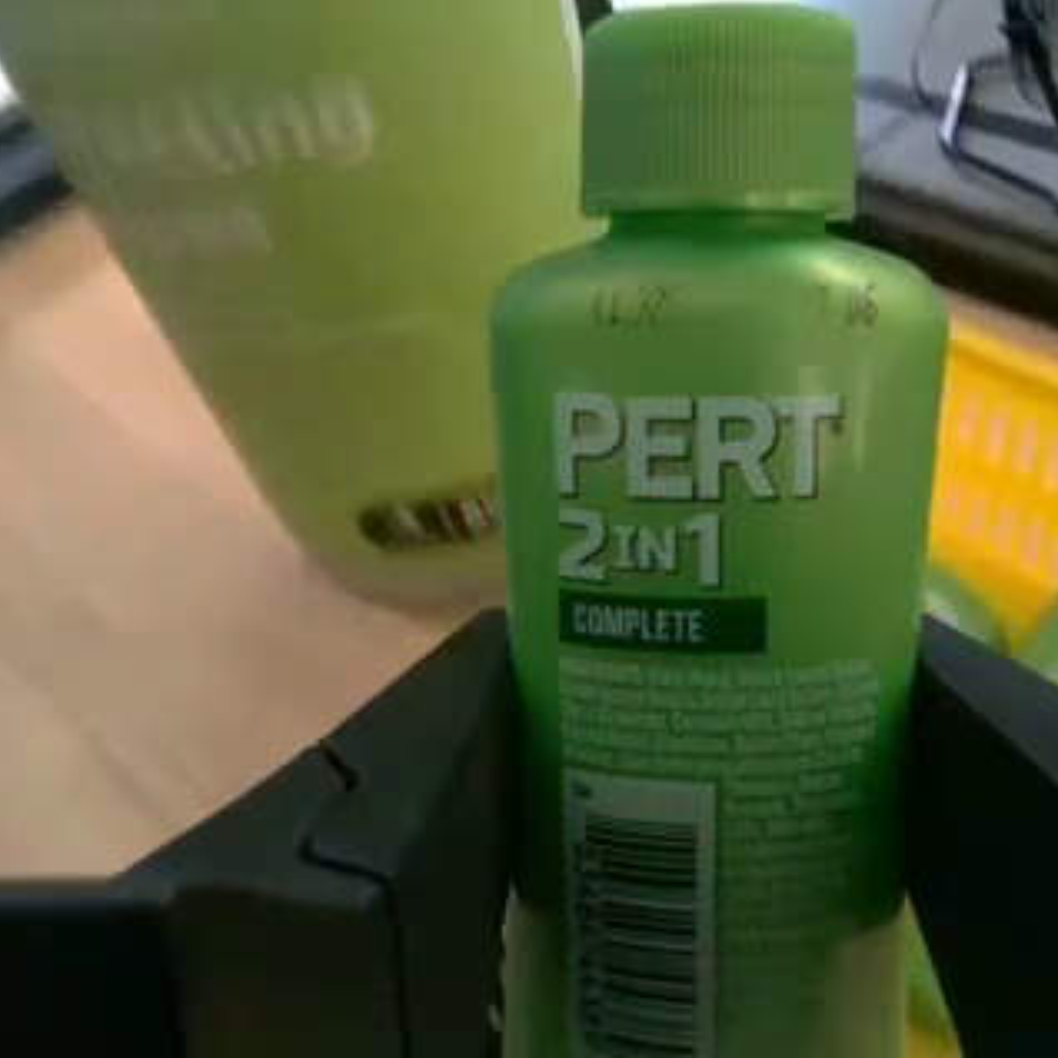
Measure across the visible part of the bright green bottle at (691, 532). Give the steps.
Physical span ≈ 3.3 cm
Endpoints: (507, 532), (923, 532)
Apparent span = 923 − 507 = 416 px
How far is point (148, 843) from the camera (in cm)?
24.7
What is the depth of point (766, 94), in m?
0.078
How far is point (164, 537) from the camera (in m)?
0.311
